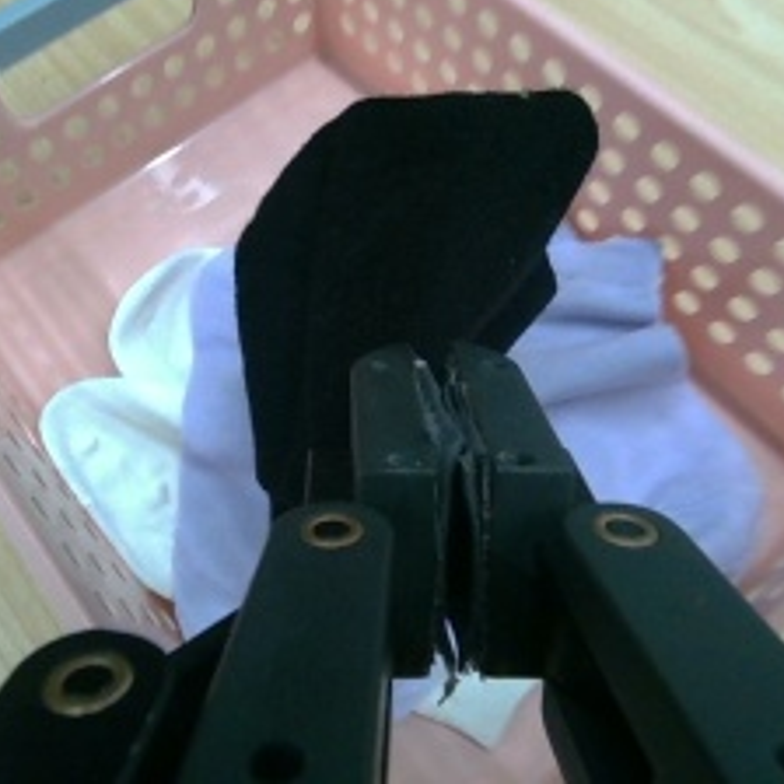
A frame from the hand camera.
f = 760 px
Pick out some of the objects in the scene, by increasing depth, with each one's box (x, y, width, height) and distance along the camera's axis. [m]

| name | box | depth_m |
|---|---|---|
| lavender cloth | [172, 228, 591, 406] | 0.240 |
| white sock | [38, 248, 176, 350] | 0.254 |

